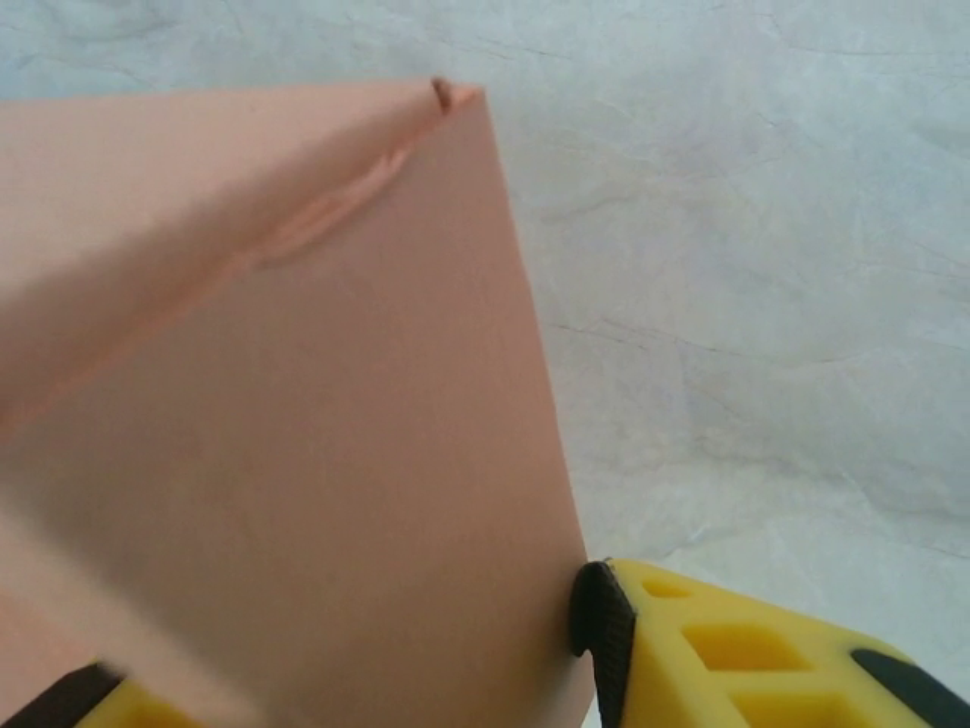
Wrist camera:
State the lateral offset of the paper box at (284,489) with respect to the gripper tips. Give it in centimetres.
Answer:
Left: 1.9 cm
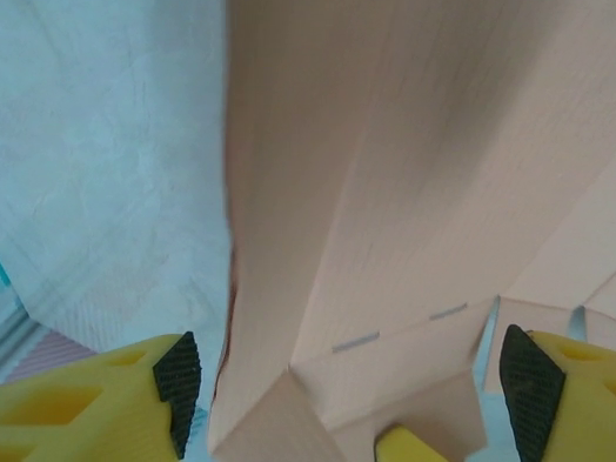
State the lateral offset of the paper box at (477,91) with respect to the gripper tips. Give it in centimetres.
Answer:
Right: 4.2 cm
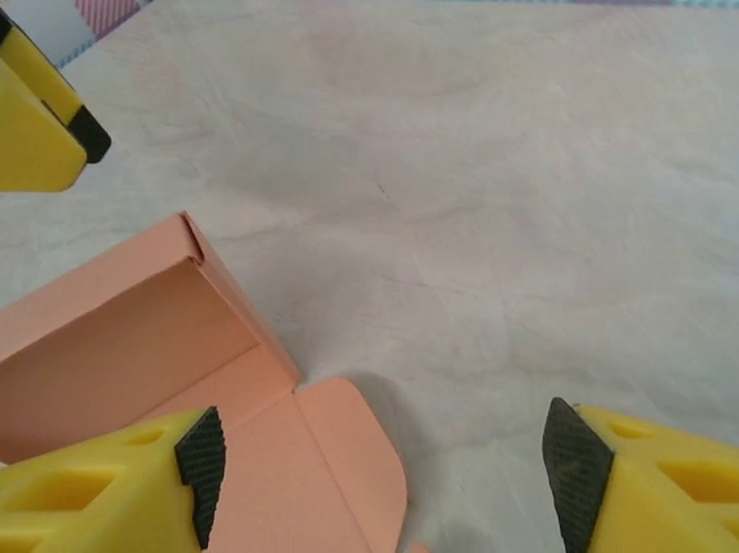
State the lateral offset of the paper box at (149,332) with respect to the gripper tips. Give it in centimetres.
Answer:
Left: 10.8 cm
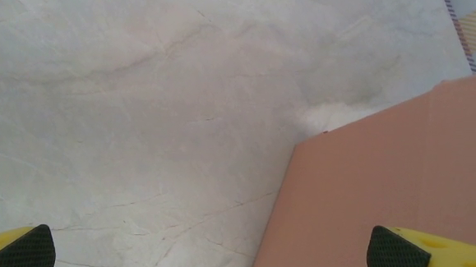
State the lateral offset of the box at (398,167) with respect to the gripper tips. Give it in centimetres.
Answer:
Right: 11.9 cm
